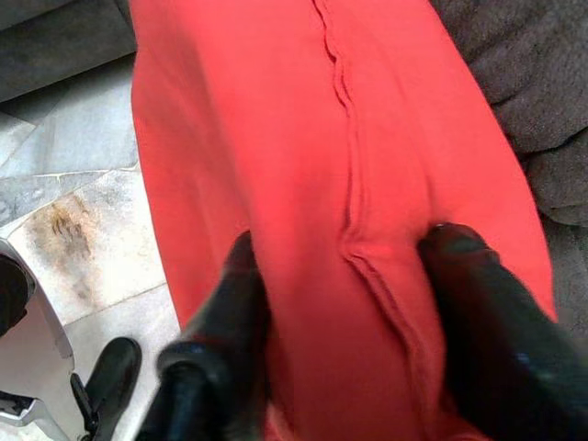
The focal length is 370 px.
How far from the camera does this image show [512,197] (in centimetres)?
10.6

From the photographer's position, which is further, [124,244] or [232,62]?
[124,244]

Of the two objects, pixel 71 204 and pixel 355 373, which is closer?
pixel 355 373

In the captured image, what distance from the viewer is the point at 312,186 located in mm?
73

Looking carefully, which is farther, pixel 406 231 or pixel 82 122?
pixel 82 122

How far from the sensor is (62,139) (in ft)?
2.626

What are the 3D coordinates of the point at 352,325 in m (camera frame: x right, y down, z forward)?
(0.011, 0.019, 0.066)

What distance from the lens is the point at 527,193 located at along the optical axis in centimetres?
11.2

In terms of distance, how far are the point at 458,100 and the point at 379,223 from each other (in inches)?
2.34

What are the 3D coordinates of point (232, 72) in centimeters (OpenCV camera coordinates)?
(-1.3, -3.3, 8.3)

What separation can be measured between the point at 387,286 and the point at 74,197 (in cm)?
80.1

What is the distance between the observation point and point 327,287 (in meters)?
0.067

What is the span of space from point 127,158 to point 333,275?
77.7cm

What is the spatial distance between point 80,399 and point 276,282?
49.6cm

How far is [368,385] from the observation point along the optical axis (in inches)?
2.49

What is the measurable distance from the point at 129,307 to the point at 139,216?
0.551ft

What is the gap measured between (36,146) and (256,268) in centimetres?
92.8

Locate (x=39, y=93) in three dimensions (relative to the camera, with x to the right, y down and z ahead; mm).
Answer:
(-588, -291, 867)

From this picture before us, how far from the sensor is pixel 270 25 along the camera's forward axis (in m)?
0.086

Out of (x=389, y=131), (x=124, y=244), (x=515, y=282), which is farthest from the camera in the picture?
(x=124, y=244)

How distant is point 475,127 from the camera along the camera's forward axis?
11.0 centimetres

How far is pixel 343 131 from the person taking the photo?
0.252 feet

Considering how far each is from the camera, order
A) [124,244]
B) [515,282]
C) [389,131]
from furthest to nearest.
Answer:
[124,244], [389,131], [515,282]
